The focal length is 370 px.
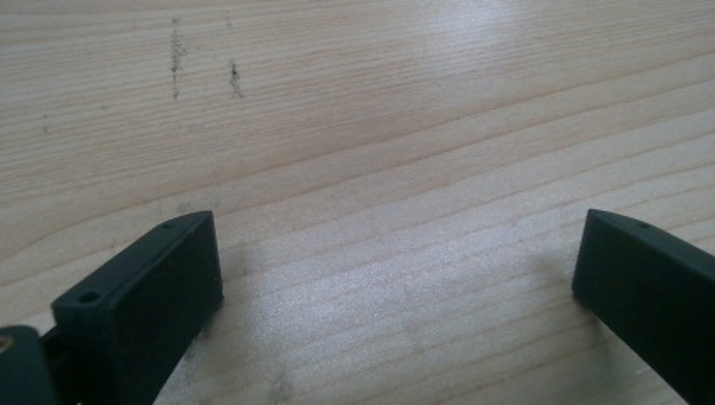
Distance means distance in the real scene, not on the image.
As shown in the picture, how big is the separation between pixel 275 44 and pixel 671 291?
0.449ft

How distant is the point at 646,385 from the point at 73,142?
180 mm

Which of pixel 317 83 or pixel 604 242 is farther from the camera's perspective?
pixel 317 83

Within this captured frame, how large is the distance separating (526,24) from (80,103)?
16.8 centimetres

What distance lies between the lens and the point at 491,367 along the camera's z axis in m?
0.09

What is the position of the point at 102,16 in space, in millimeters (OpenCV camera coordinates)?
(-103, -75, 146)

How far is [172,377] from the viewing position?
0.09 meters

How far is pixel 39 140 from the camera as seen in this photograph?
0.12 metres

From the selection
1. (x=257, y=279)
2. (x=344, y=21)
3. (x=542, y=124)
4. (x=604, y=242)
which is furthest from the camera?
(x=344, y=21)

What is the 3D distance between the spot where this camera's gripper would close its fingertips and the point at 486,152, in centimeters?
4.0

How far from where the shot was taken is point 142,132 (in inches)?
4.80

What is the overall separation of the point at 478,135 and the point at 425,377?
2.98 inches

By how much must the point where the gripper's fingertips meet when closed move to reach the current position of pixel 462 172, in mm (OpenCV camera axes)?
(23, -17, 1)

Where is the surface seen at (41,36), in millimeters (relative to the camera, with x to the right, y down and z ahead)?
(-122, -64, 141)

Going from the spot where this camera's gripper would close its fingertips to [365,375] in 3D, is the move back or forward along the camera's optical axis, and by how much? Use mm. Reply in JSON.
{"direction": "back", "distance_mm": 23}

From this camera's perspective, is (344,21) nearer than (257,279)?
No

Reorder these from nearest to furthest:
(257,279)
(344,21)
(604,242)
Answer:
1. (604,242)
2. (257,279)
3. (344,21)

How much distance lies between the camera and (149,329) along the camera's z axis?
62 millimetres

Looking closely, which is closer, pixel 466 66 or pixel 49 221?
pixel 49 221

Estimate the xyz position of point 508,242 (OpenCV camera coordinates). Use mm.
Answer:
(43, 11, 105)

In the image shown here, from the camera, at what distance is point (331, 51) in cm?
13.7

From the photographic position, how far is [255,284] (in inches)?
3.96

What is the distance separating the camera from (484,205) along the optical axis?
0.362ft

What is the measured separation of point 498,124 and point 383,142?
40 millimetres

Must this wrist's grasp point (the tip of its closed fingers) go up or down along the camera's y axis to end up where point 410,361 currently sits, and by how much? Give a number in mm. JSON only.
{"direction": "down", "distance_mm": 33}

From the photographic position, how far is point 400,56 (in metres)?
0.14

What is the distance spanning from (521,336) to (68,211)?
0.14 metres
